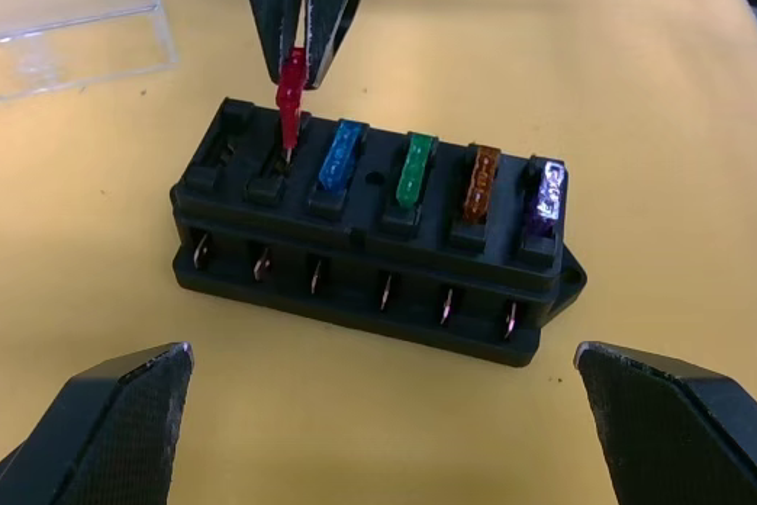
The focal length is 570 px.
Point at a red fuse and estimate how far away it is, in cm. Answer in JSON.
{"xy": [292, 97], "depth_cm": 13.3}
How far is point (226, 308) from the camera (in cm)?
16.1
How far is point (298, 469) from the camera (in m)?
0.136
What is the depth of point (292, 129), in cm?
14.0
